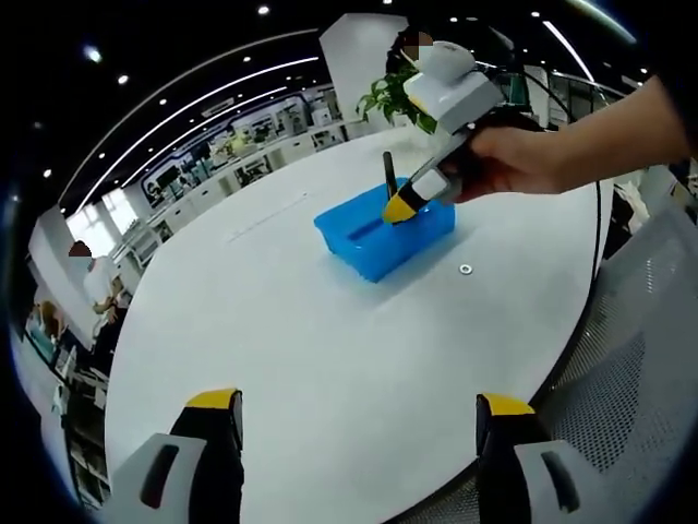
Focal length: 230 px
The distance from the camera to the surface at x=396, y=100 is 21.2 inches.
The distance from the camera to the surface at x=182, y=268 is 19.0 inches.
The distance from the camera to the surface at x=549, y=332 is 6.4 inches.
